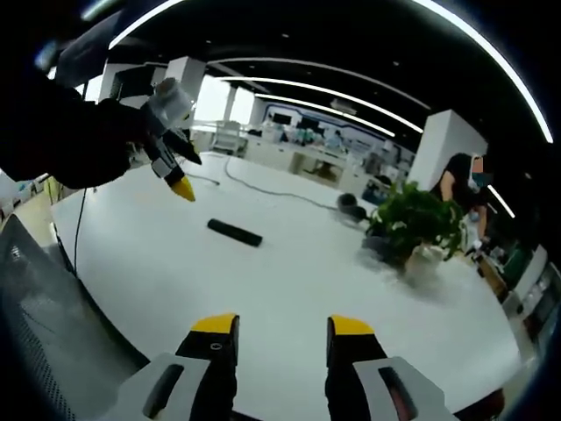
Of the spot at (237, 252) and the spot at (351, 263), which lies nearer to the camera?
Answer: The spot at (237, 252).
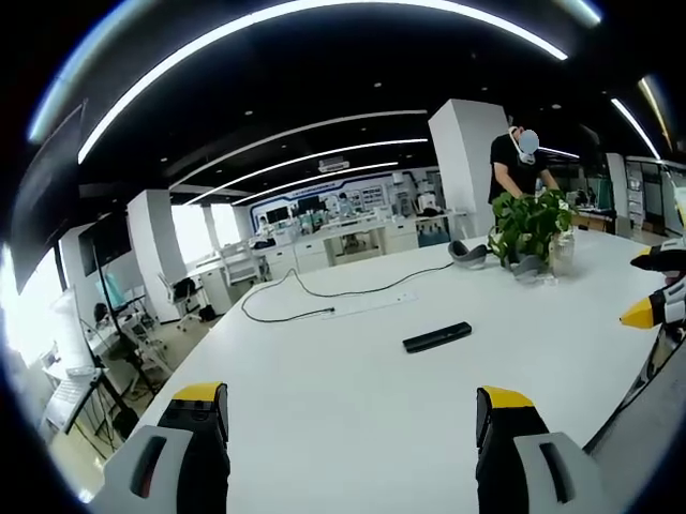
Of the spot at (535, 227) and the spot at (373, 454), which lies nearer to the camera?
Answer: The spot at (373, 454).
